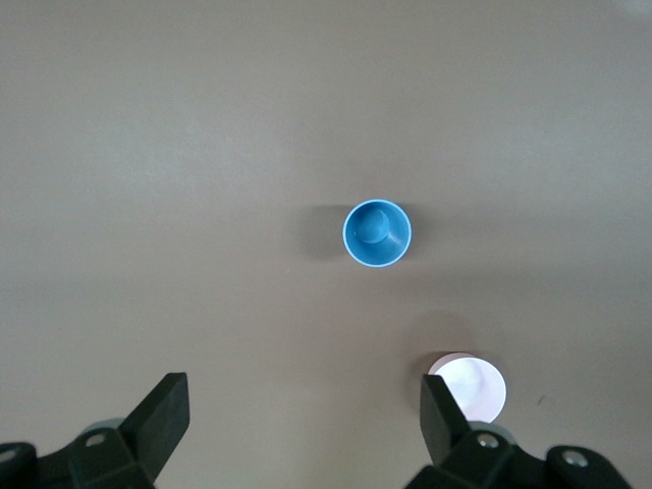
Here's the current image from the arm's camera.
- Looking at this photo, what's the depth of the cup near (377, 232), in inches? Use a full sentence.
- Looking through the camera, the cup near (377, 232) is about 22.8 inches away.
- How far is the pink bowl near (471, 387) located from the cup near (377, 232), in inches? Use a full sentence.
- The 3D distance between the pink bowl near (471, 387) and the cup near (377, 232) comes to 11.2 inches.
- Kindly provide the distance between the point at (267, 158) and the point at (66, 300). (in inches) Reply in plain English.
- Straight-line distance, the point at (267, 158) to the point at (66, 300): 15.0 inches.
